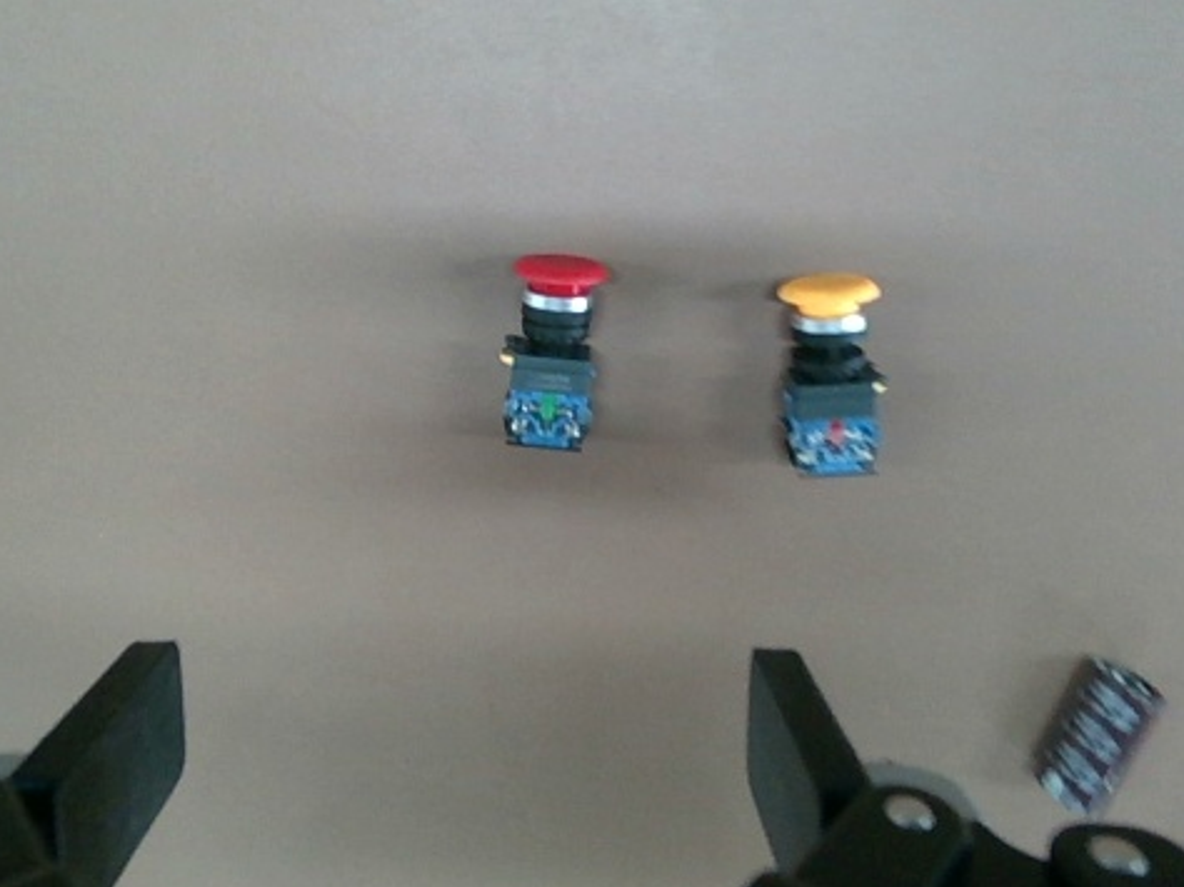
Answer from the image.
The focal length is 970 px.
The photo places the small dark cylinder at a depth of 42 centimetres.
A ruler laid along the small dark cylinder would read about 6 centimetres.
